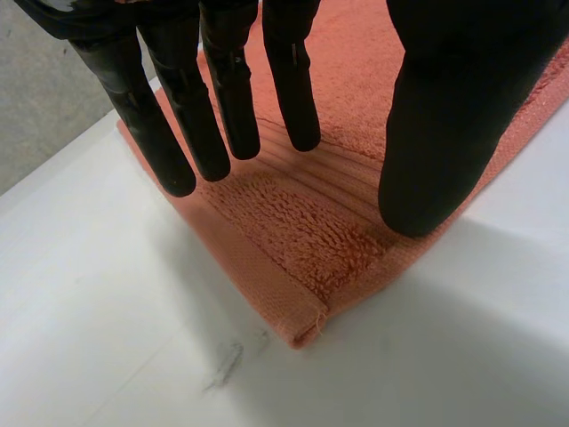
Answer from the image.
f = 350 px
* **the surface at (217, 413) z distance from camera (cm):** 10.1
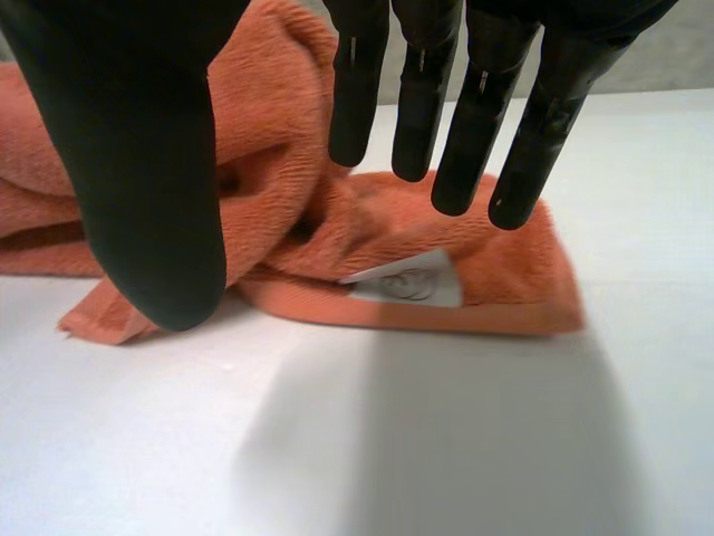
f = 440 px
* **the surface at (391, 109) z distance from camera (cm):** 67.9
